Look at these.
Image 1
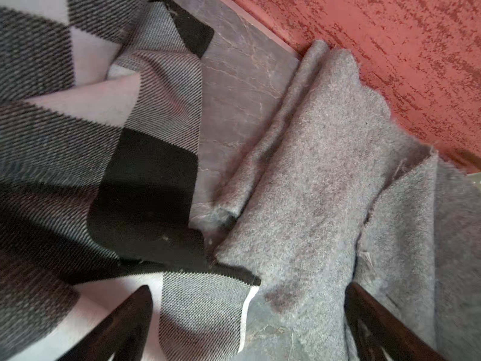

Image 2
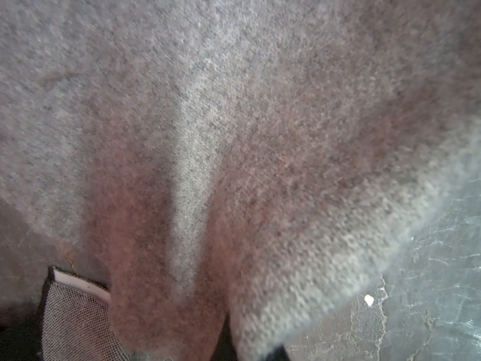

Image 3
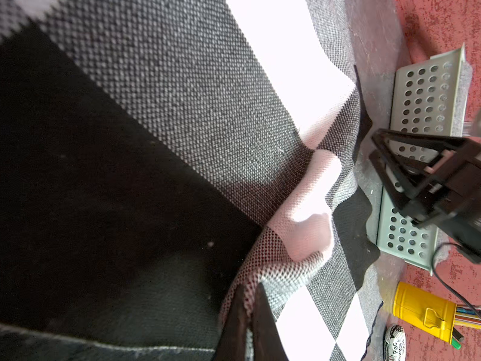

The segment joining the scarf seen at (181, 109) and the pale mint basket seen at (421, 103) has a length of 16in.
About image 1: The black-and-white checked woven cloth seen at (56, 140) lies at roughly 5in from the camera.
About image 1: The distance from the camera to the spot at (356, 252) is 10in.
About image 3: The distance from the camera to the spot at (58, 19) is 3in.
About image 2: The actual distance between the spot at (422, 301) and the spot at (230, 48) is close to 8in.
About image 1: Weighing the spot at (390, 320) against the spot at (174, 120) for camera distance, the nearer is the spot at (390, 320).
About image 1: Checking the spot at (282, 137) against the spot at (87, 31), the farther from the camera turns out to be the spot at (282, 137).
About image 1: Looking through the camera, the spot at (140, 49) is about 7in away.
